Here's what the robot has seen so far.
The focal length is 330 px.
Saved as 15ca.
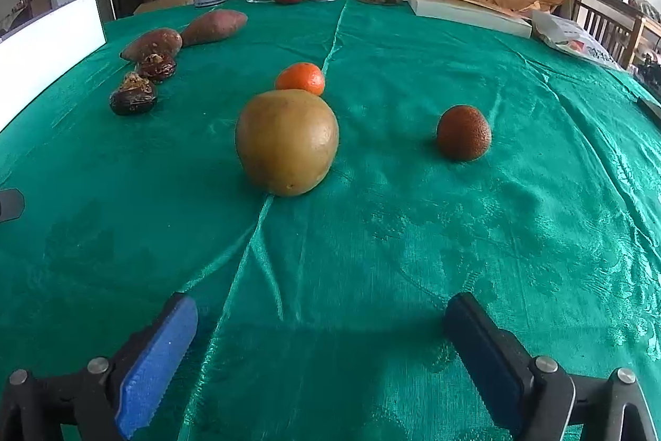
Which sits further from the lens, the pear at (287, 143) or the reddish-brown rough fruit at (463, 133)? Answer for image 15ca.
The reddish-brown rough fruit.
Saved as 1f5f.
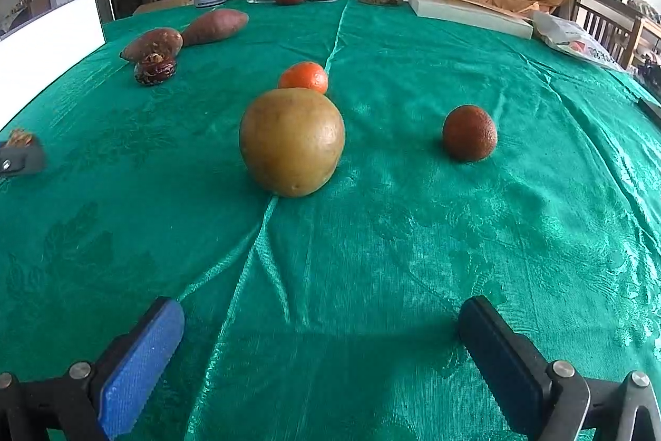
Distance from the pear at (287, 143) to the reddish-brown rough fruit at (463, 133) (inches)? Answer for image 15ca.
About 3.8 in.
